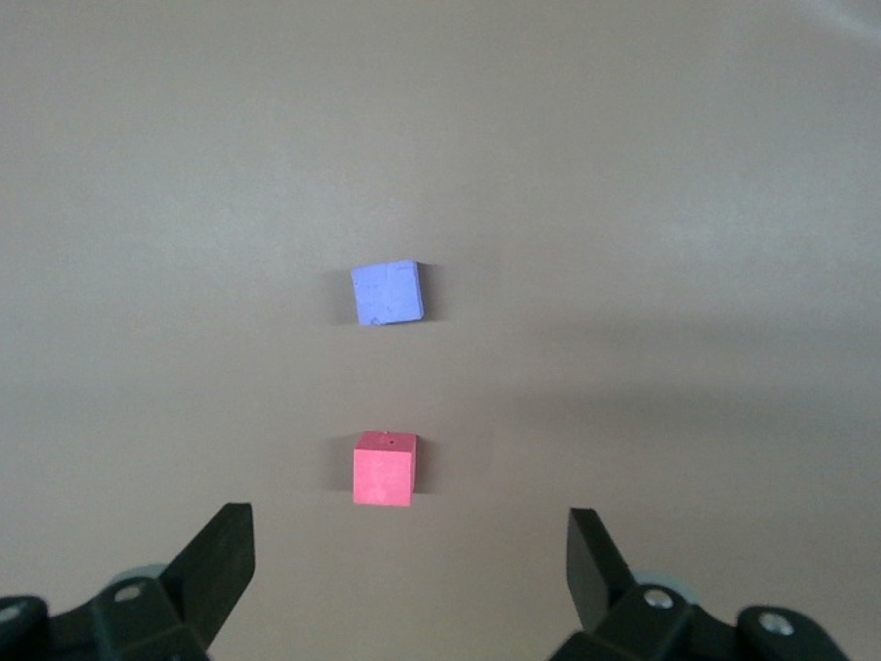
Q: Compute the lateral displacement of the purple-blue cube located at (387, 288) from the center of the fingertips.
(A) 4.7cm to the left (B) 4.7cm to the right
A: A
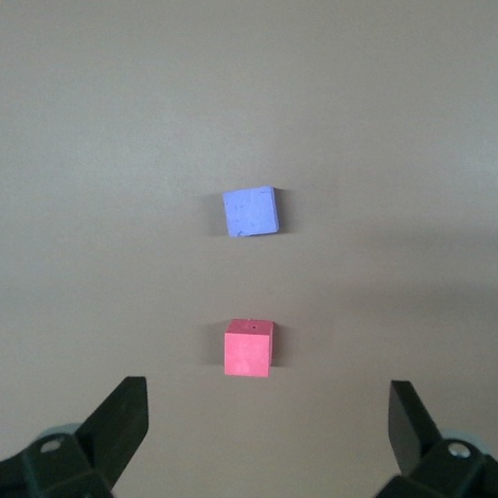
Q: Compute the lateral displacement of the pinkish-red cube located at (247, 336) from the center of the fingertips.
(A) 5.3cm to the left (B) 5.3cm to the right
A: A
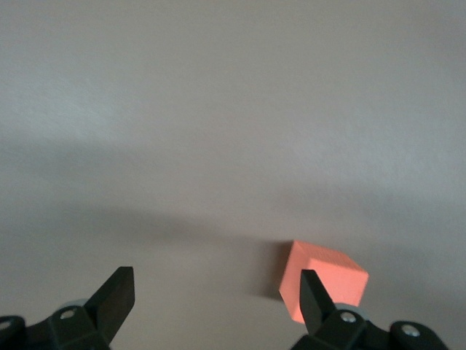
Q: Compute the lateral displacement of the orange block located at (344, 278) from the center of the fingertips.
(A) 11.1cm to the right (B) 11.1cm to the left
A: A
